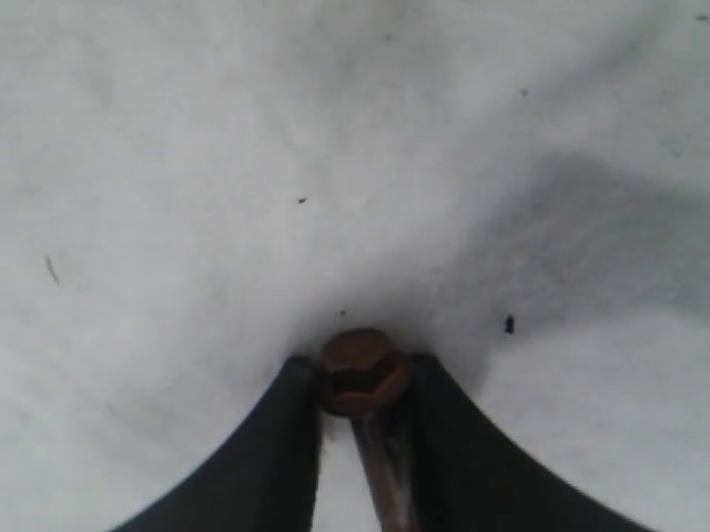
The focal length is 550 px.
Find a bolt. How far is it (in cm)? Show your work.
Position in the image: (366, 371)
Edges: (324, 373), (410, 371)
Span in pixels = sqrt((410 - 324)**2 + (373 - 371)**2) = 86 px
True span ~ 1.7 cm
Distance = focal length * true span / span in pixels = 550 * 1.7 / 86 = 10.9 cm
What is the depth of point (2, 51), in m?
0.10
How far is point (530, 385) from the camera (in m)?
0.12
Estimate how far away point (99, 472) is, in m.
0.13
